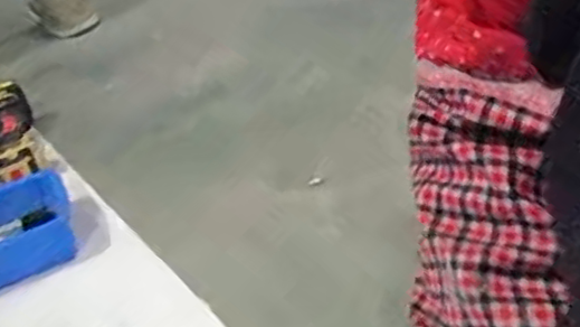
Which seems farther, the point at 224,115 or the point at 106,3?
the point at 106,3

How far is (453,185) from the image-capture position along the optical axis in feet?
1.045

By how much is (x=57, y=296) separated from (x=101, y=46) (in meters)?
0.632

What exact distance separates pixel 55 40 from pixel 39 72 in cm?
10.8

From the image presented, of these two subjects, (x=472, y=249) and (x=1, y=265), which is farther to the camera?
(x=1, y=265)

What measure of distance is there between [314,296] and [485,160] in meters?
0.408

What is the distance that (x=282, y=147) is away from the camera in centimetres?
98.1

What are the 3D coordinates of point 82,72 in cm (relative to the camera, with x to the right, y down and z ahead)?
(-35.9, -15.8, 119.5)

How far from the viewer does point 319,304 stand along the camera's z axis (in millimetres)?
677

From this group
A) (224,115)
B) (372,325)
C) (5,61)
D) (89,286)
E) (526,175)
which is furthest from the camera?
(5,61)

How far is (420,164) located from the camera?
34.6 centimetres

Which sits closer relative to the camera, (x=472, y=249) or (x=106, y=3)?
(x=472, y=249)

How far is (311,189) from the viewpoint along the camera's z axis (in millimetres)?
809

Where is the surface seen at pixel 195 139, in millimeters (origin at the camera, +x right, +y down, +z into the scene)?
(-136, -35, 992)

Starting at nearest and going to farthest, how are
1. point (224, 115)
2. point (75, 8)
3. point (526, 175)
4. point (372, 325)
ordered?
point (526, 175)
point (372, 325)
point (224, 115)
point (75, 8)

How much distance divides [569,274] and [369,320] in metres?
0.404

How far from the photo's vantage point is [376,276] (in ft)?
2.267

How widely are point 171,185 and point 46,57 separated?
449mm

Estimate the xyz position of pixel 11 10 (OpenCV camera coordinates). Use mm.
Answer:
(-532, -292, 1315)

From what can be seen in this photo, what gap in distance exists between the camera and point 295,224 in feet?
2.454

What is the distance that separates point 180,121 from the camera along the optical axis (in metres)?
1.020

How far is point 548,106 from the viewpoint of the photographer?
0.965 ft

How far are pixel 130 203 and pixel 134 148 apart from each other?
3.86 inches
